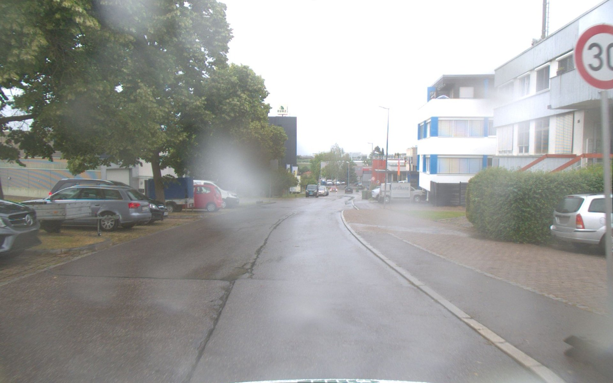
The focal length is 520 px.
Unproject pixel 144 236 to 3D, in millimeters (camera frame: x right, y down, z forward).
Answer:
(-5146, 1399, 15837)

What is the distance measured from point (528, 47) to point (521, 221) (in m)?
11.8

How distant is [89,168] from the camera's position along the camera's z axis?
72.6ft

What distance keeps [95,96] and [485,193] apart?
13266 millimetres

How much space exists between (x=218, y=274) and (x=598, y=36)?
6813 mm

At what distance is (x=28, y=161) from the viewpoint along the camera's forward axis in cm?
1234

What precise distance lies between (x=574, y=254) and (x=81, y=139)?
12263 mm

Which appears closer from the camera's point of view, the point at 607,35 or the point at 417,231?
the point at 607,35

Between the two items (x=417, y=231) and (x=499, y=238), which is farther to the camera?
(x=417, y=231)

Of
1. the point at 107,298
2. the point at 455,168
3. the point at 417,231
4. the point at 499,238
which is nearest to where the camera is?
the point at 107,298

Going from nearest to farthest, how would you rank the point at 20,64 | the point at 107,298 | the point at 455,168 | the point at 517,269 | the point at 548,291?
1. the point at 107,298
2. the point at 548,291
3. the point at 20,64
4. the point at 517,269
5. the point at 455,168

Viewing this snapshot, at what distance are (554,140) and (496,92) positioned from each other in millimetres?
24550

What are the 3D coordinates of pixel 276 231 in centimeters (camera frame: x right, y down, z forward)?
(-129, 151, 1881)

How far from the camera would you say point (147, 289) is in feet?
25.6

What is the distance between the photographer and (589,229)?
12812mm

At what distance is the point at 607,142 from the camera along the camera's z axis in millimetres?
22891

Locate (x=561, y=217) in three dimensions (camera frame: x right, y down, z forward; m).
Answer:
(6.65, 0.74, 13.71)

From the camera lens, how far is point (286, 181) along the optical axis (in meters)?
65.6

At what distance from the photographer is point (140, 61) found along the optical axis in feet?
42.0

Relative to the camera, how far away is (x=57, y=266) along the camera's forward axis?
9.94 meters

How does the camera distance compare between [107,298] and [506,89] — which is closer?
[506,89]

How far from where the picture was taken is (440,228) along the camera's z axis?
63.7 feet

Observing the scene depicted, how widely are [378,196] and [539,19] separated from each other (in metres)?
46.4
